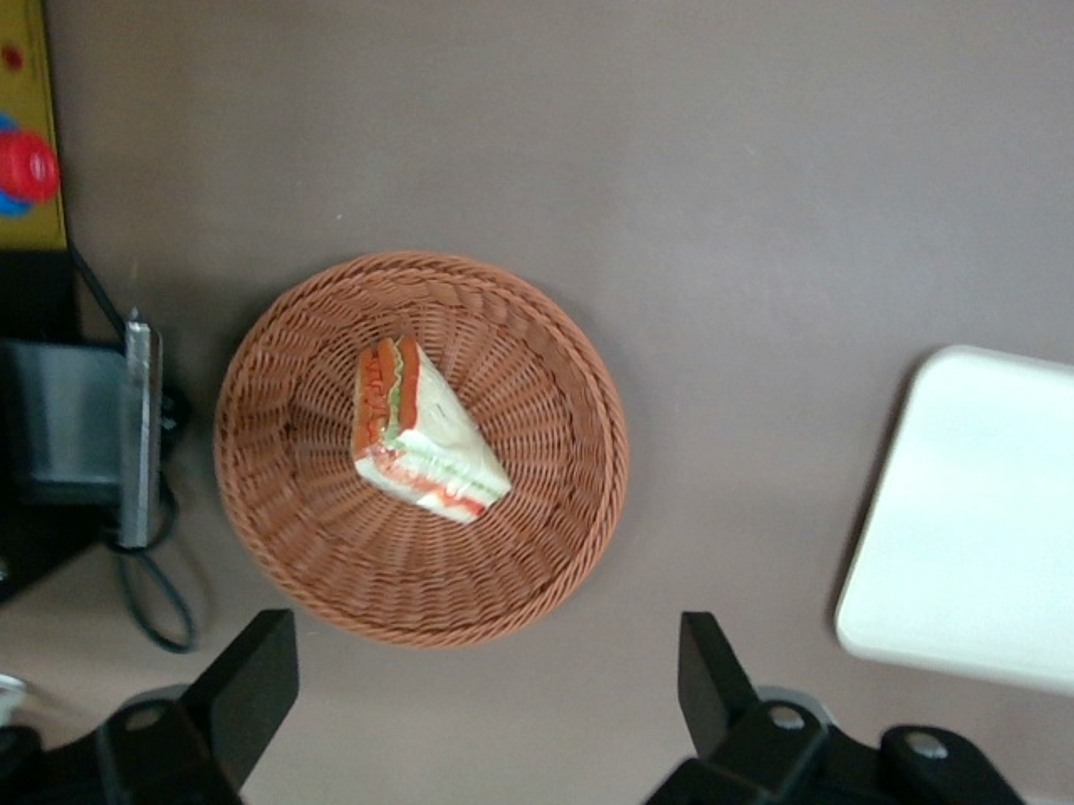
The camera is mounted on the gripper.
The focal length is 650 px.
[request] pos of the sandwich relative to cam, x right, y down, z forward, in inches
[reply] -2.8, 0.6, 15.0
